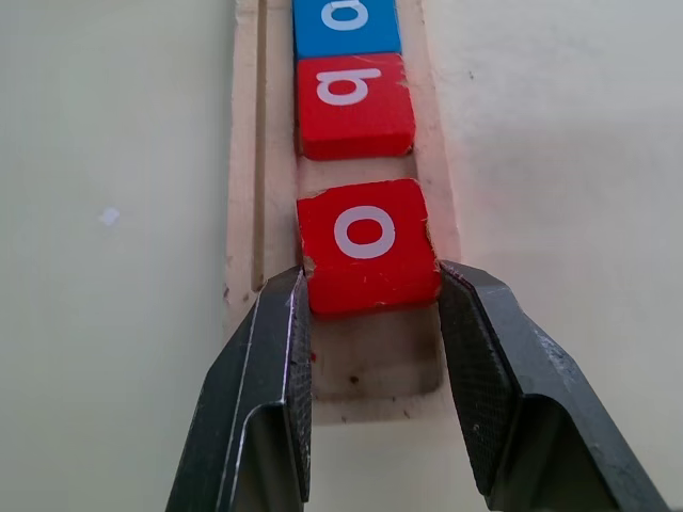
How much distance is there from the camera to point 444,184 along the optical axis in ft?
0.385

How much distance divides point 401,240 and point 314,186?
3.1cm

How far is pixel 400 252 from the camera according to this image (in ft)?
0.316

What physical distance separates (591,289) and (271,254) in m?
0.087

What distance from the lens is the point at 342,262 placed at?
0.315ft

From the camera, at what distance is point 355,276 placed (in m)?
0.094

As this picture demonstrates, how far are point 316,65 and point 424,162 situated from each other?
4.1 cm

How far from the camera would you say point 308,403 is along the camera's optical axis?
0.253 ft

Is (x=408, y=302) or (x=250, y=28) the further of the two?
(x=250, y=28)

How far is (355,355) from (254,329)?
1.35 inches

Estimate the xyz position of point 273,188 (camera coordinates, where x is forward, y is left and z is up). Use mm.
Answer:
(116, 17, 19)

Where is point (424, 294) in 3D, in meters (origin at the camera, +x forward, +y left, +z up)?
(0.093, -0.020, -0.009)

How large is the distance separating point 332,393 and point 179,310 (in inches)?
2.00

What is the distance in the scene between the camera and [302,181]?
0.117 m

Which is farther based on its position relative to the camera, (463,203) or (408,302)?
(463,203)

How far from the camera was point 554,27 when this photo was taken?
14.7cm

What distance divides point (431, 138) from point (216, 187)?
0.068 m

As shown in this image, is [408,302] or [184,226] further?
[184,226]

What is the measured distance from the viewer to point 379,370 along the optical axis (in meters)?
0.098

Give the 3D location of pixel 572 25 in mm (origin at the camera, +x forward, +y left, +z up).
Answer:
(147, -84, 82)

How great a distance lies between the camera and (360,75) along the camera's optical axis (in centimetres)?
11.6
